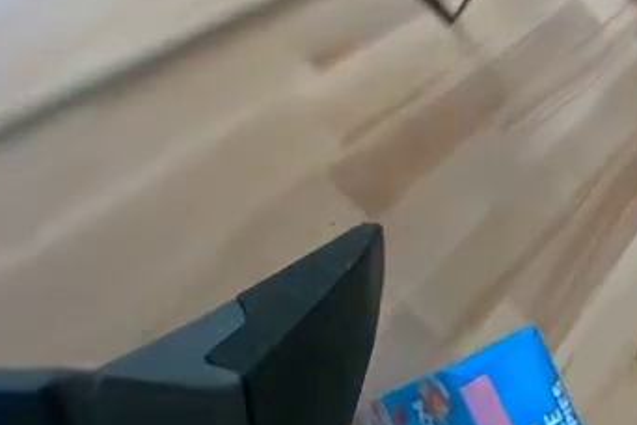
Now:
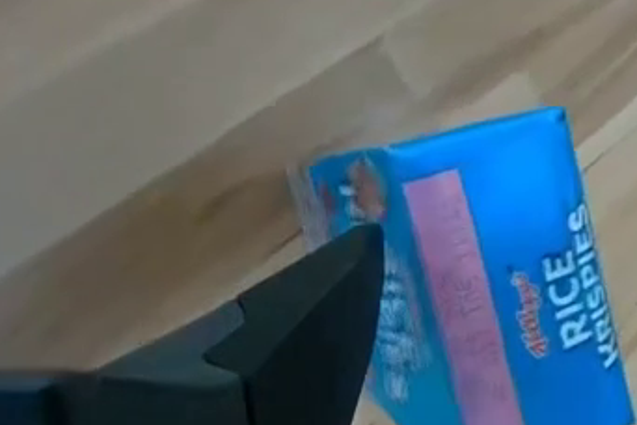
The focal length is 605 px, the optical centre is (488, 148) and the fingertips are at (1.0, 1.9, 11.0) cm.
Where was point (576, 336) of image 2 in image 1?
out of view
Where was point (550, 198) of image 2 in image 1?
[540, 378]
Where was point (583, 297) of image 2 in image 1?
out of view
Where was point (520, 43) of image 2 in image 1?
[504, 277]
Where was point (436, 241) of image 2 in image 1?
[484, 418]
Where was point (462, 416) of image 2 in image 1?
out of view
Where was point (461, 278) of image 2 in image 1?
out of view
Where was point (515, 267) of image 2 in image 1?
[528, 424]
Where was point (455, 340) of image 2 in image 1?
out of view
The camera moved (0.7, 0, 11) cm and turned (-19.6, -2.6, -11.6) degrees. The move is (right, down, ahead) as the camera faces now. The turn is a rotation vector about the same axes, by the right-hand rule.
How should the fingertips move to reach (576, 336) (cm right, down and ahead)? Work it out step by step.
Match in image 1: out of view, so can't triangulate
Estimated depth ≈ 12.0 cm
Right of the camera = (x - centre x) × depth / focal length = (576 - 488) × 12.0 / 605 = 1.7 cm
Down from the camera = (y - centre y) × depth / focal length = (336 - 148) × 12.0 / 605 = 3.7 cm
Offset = (right, down, depth) - fingertips = (1.7, 3.7, 12.0) - (1.0, 1.9, 11.0) = (0.7, 1.8, 1.0) cm
Between the fingers? no
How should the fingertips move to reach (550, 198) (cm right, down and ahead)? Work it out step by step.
Match in image 1: (540, 378)
Lens distortion: small, but the parallax is too slight for a reliable depth
Estimated depth ≈ 12.1 cm
Right of the camera = (x - centre x) × depth / focal length = (550 - 488) × 12.1 / 605 = 1.2 cm
Down from the camera = (y - centre y) × depth / focal length = (198 - 148) × 12.1 / 605 = 1.0 cm
Offset = (right, down, depth) - fingertips = (1.2, 1.0, 12.1) - (1.0, 1.9, 11.0) = (0.2, -0.9, 1.1) cm
Between the fingers? maybe
